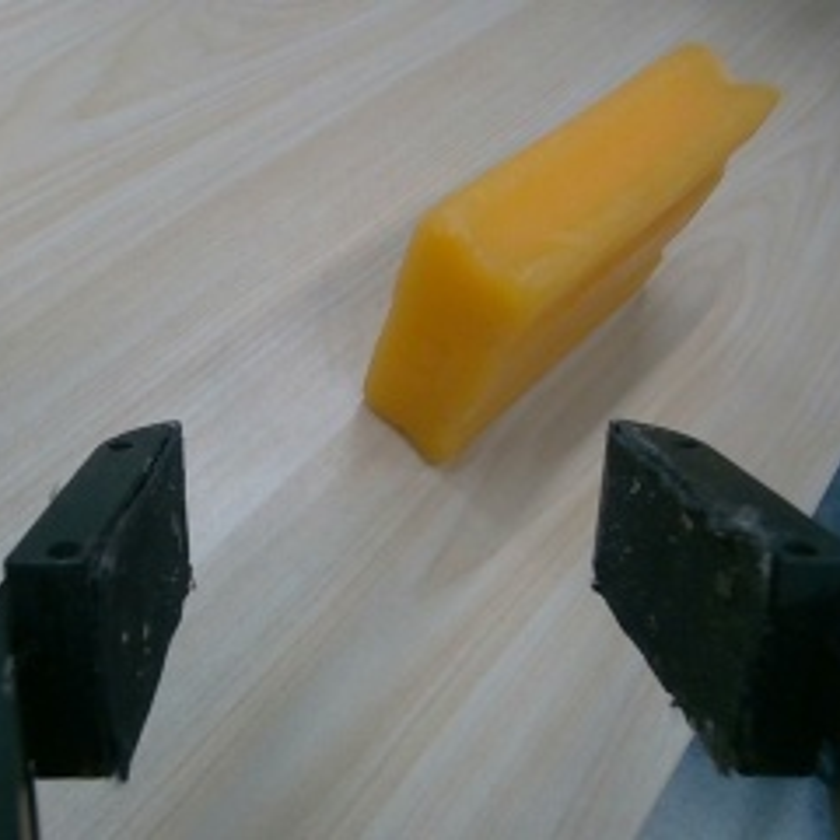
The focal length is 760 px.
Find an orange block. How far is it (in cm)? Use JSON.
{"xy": [537, 250], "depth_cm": 15.5}
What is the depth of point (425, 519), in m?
0.20
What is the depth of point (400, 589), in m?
0.19
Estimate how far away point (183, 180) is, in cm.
24.7
